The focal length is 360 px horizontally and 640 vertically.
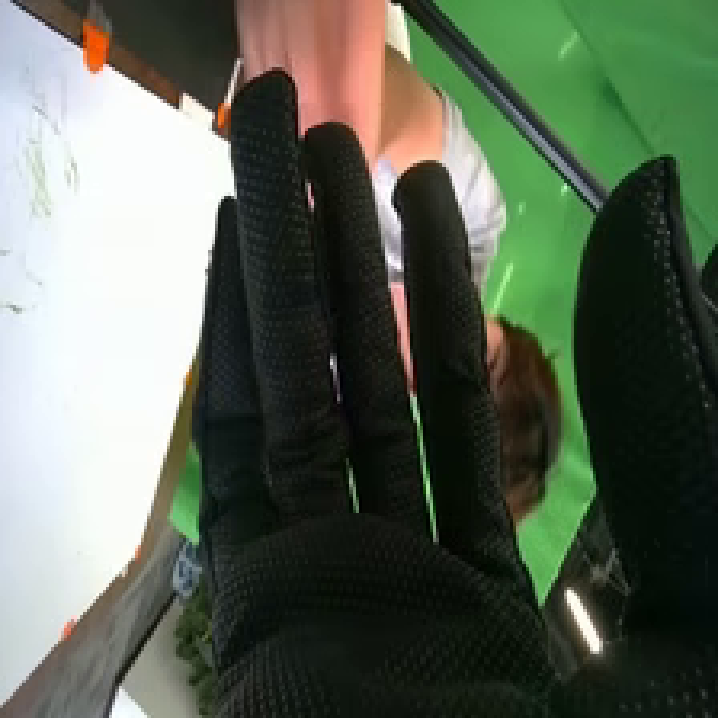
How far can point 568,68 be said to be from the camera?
131.1 centimetres

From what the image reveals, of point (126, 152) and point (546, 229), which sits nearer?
point (126, 152)

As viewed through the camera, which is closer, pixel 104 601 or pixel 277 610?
pixel 277 610

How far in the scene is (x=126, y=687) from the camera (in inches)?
68.86

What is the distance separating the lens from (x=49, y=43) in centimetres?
16.2

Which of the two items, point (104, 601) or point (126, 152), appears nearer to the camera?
point (126, 152)

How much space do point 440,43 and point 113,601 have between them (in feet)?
1.74

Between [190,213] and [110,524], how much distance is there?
7.36 inches

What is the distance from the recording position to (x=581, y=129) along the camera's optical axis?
52.97 inches

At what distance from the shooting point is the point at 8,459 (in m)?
0.21

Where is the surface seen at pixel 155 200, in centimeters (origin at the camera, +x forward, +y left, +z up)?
(25.8, 14.9, 6.3)

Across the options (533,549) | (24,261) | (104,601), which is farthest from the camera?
(533,549)

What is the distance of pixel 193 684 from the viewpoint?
1.75 m

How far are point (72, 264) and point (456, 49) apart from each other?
15.93 inches

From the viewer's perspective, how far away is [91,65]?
0.600 feet

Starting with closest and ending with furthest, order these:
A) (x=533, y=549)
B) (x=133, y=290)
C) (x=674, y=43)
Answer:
(x=133, y=290) → (x=674, y=43) → (x=533, y=549)

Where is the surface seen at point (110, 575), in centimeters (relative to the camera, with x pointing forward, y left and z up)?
(37.6, 26.4, -12.9)

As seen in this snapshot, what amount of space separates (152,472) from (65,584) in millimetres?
93

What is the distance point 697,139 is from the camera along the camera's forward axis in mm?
1272

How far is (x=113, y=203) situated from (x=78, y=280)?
0.03m

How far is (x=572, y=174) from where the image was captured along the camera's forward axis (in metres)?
0.44

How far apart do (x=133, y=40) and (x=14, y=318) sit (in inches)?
4.10

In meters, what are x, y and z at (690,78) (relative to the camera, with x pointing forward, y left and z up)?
(1.220, -1.113, 0.530)
